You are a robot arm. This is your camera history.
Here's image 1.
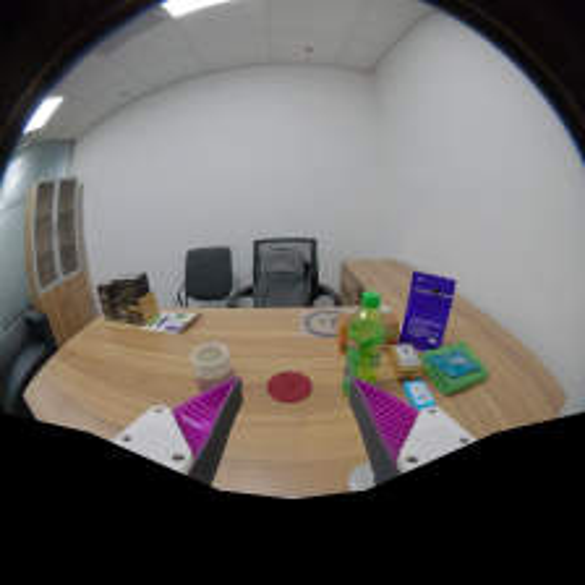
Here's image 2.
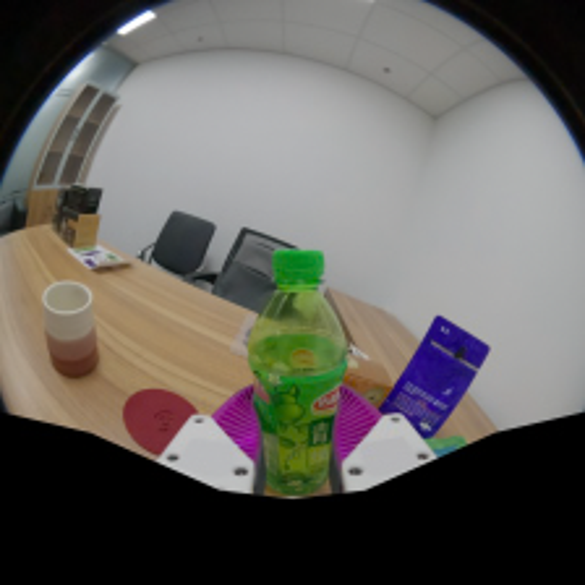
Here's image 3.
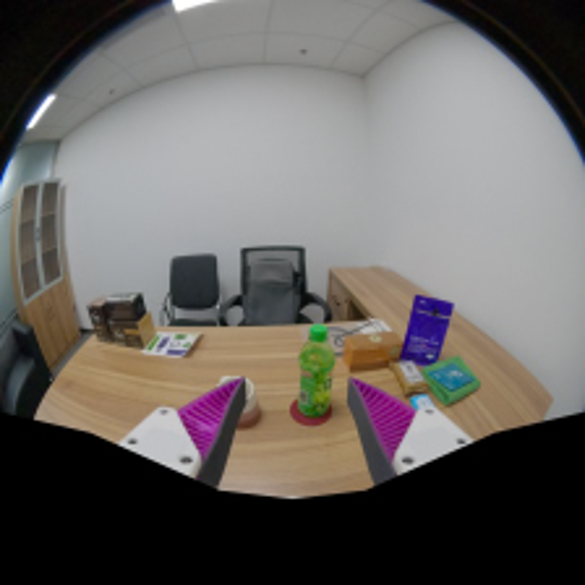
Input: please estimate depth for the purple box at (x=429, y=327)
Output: About 532 mm
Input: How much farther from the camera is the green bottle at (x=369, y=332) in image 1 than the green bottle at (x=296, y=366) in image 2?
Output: 244 mm
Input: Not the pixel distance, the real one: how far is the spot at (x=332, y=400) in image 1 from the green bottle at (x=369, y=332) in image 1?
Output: About 153 mm
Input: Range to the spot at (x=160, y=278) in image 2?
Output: About 494 mm
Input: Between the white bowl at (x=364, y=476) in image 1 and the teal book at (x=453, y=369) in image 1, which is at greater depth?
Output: The teal book
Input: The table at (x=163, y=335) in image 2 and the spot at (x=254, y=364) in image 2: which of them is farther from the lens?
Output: The table at (x=163, y=335) in image 2
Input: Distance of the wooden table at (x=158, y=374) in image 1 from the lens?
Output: About 434 mm
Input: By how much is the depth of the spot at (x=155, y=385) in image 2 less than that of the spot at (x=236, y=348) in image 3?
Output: 441 mm
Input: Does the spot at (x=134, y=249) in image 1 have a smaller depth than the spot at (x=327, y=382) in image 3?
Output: No
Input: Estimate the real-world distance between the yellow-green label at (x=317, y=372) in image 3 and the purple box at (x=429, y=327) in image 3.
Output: About 367 mm
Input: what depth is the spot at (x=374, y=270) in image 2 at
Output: About 1584 mm
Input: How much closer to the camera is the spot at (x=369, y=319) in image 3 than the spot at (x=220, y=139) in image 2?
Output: 535 mm
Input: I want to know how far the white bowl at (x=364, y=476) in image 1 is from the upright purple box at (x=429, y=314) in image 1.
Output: About 412 mm
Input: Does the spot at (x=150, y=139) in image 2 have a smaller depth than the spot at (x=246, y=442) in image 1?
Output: No
